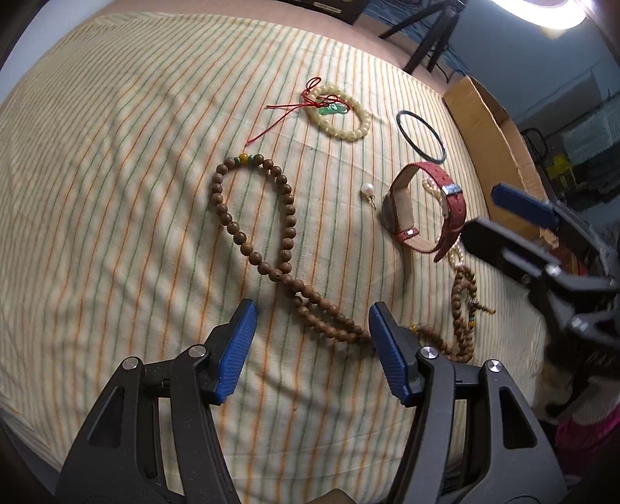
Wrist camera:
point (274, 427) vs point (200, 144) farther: point (200, 144)
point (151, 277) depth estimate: 10.2 cm
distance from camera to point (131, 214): 10.4 cm
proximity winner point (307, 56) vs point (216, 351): point (216, 351)
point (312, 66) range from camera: 18.7 cm
